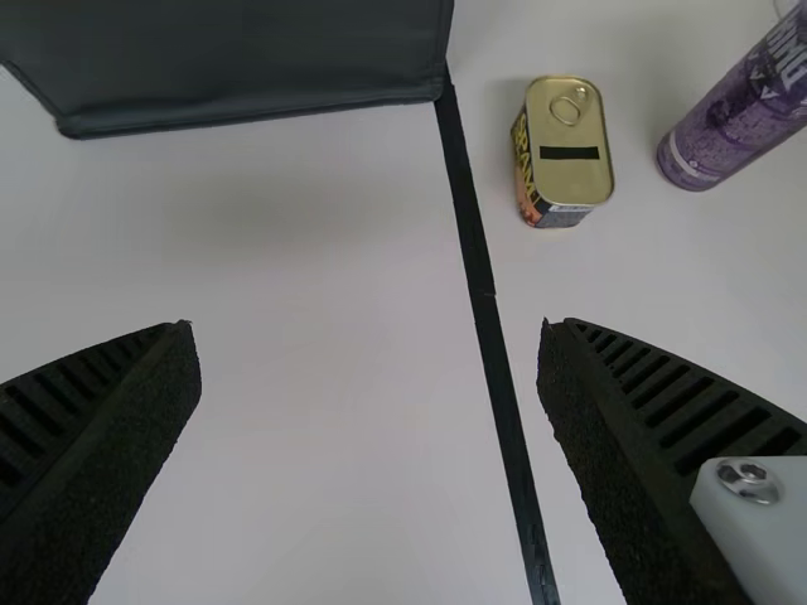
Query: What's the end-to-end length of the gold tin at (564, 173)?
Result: Approximately 10.7 cm
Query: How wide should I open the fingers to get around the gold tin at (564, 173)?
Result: Approximately 6.3 cm
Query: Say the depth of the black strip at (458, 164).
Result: Approximately 38.8 cm
